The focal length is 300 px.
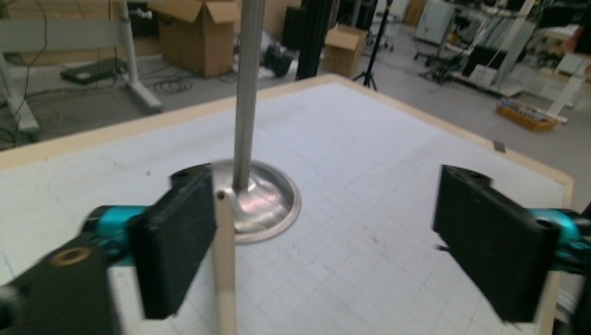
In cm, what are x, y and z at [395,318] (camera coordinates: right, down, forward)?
(8.9, 13.5, 26.5)

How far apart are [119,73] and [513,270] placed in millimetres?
2412

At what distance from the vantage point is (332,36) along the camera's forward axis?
2747 mm

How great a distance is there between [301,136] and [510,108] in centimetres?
303.3

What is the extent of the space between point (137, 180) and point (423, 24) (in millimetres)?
5329

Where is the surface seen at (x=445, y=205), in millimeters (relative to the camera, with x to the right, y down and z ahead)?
(46, 12, 91)

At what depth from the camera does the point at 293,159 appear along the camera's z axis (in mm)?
446

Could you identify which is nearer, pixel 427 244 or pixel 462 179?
pixel 462 179

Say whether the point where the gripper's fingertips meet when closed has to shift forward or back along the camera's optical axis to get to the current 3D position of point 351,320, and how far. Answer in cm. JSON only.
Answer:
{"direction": "forward", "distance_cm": 14.5}

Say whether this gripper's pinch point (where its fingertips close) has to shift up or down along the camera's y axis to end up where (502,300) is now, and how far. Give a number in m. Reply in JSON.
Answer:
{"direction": "down", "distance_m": 0.024}

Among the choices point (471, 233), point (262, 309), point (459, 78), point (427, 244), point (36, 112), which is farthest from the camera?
point (459, 78)

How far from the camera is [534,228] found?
2.40 inches

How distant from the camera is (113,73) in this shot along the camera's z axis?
200.0 cm

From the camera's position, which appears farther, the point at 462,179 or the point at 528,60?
the point at 528,60

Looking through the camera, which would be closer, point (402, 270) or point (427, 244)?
point (402, 270)

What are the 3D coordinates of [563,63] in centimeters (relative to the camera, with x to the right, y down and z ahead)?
(350.1, -133.3, 389.3)

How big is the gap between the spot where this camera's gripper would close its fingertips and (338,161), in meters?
0.355

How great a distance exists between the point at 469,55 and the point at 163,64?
10.638 feet

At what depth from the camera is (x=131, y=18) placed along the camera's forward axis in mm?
2226

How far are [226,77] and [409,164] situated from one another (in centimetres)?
212.3

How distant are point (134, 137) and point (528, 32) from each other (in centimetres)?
410.2

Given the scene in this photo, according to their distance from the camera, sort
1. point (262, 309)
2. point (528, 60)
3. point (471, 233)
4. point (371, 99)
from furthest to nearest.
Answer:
point (528, 60) → point (371, 99) → point (262, 309) → point (471, 233)

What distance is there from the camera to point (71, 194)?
12.74 inches

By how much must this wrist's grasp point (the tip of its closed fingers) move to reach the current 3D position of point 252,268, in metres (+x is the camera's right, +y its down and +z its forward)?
(-0.050, 0.090, 0.172)

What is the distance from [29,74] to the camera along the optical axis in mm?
1872

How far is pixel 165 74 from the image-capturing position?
7.287 ft

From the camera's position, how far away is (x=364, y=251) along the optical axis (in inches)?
12.70
